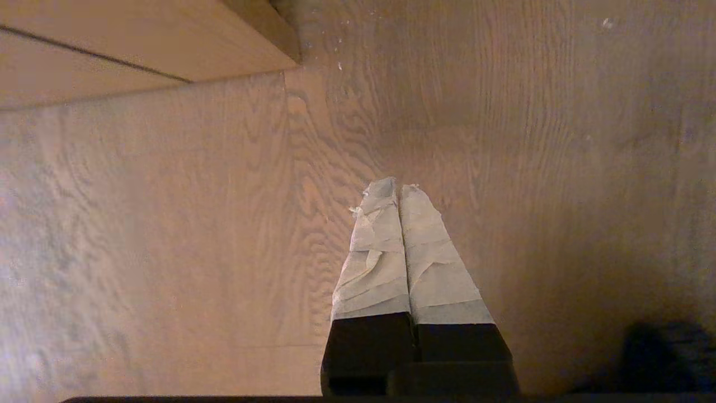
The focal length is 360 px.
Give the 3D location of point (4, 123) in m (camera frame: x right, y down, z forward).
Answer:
(-0.540, -0.128, 0.547)

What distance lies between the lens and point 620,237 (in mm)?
516

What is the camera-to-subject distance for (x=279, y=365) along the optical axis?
23.58 inches

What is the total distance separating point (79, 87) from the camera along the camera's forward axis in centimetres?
43.0

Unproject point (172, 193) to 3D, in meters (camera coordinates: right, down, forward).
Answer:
(-0.287, -0.021, 0.553)

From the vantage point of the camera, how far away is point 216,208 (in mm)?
552

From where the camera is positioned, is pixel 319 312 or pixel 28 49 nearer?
pixel 28 49

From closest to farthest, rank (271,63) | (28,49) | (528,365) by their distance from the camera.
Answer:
(28,49)
(271,63)
(528,365)

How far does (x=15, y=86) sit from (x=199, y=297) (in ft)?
1.177

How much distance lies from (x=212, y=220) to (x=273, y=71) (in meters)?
0.240

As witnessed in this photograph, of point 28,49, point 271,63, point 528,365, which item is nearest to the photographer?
point 28,49

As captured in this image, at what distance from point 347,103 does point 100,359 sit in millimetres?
609

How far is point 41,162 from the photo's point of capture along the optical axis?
0.557 metres

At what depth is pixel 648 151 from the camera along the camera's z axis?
1.614 feet

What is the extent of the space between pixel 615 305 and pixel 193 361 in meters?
0.677

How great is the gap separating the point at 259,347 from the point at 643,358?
562 mm

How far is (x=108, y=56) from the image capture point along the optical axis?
32.5 cm

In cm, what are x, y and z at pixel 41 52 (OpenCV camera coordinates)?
(-25.9, -12.6, 29.2)

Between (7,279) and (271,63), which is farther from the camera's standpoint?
(7,279)

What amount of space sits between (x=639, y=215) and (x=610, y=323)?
0.549 feet

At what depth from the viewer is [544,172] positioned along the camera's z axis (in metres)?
0.507

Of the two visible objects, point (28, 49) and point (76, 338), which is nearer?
point (28, 49)

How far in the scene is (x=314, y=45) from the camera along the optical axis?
1.630 ft
